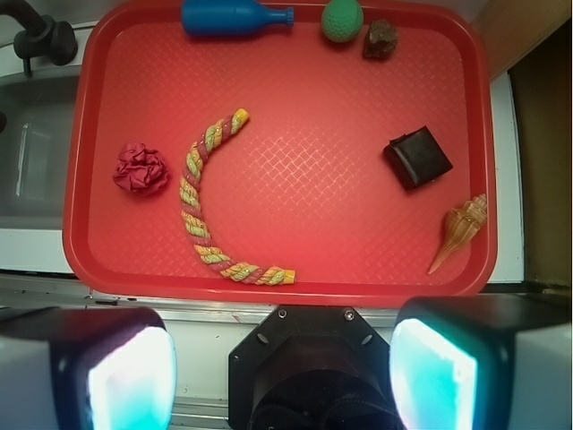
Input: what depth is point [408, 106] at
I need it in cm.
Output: 29.2 cm.
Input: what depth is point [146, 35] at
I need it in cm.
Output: 29.9 cm.
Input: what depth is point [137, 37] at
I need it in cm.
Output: 29.8 cm.
